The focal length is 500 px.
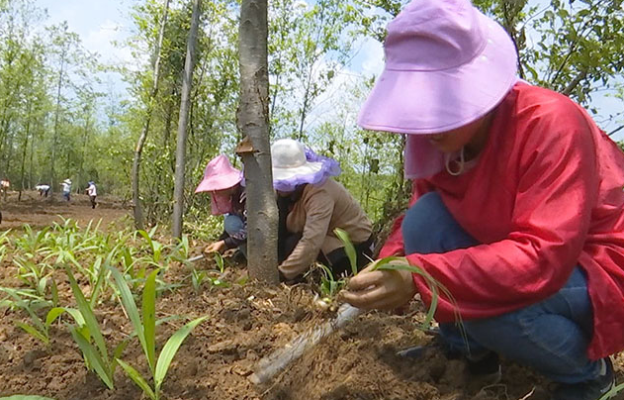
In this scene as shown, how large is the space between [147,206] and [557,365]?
24.6ft

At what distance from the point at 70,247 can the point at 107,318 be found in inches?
46.4

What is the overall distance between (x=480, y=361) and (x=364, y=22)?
4.64 meters

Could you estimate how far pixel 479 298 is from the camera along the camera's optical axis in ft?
3.64

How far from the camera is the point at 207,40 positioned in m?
7.04

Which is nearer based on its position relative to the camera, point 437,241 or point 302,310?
point 437,241

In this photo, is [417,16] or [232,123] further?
[232,123]

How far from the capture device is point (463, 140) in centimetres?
121

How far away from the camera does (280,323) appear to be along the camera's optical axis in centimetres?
176

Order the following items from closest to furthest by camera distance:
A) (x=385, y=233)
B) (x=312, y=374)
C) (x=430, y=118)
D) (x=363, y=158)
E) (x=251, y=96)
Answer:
(x=430, y=118)
(x=312, y=374)
(x=251, y=96)
(x=385, y=233)
(x=363, y=158)

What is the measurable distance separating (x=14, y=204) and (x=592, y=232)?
21.8m

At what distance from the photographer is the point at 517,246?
106 cm

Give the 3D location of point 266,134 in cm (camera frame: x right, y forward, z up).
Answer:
(-20, 221, 29)

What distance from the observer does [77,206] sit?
78.2 ft

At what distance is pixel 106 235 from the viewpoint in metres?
3.39

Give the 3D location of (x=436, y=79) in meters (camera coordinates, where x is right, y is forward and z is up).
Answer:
(0.28, 1.12, 0.27)

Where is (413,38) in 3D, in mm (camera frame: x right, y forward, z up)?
(237, 1167, 376)

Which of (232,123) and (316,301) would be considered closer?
(316,301)

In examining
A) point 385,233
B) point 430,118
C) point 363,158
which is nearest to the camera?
point 430,118

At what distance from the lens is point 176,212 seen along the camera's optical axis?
4.70 metres

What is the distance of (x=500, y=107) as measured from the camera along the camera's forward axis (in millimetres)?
1225

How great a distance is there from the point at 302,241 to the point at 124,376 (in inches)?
52.7

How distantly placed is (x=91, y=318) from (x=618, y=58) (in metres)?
2.88
